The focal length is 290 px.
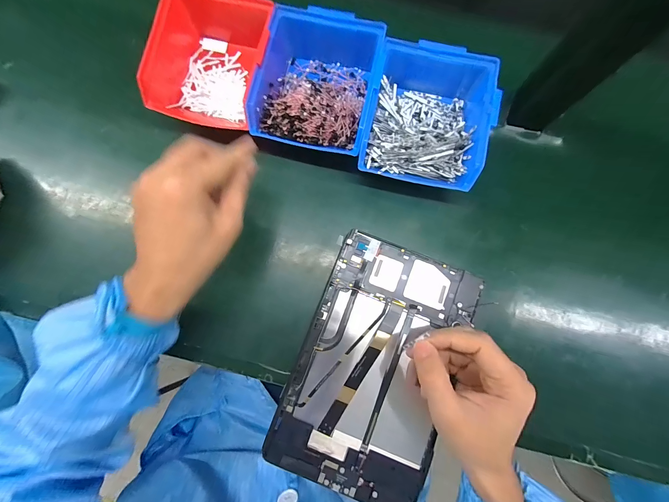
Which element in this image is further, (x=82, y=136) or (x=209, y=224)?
(x=82, y=136)

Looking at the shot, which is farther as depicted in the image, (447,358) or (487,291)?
(487,291)

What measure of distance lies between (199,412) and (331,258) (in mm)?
314

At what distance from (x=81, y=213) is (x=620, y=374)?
633 millimetres

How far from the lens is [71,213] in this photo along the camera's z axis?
1.106 feet

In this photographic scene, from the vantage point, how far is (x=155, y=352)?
10.36 inches

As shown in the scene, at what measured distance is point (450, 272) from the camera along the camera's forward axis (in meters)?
0.303

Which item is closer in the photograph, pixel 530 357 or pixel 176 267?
pixel 176 267

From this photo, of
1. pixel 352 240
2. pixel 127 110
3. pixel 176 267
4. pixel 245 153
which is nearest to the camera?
pixel 176 267

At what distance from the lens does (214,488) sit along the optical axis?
288 mm

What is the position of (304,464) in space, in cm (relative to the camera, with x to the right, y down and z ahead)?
(-2.8, 20.2, 27.2)

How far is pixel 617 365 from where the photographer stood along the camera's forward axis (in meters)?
0.315

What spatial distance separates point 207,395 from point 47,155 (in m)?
0.382

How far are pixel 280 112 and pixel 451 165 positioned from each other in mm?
193

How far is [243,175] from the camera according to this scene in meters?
0.253

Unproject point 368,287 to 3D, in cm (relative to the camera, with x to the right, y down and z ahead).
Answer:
(3.5, 3.8, 30.0)

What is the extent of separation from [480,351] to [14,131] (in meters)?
0.569

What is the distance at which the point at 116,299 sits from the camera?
0.737 ft

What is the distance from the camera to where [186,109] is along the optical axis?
346mm

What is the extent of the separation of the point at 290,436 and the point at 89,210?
0.335m

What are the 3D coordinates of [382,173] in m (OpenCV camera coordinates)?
(0.051, -0.082, 0.304)

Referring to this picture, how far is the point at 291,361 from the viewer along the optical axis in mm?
312

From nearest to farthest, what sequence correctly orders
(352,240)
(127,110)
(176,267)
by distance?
1. (176,267)
2. (352,240)
3. (127,110)
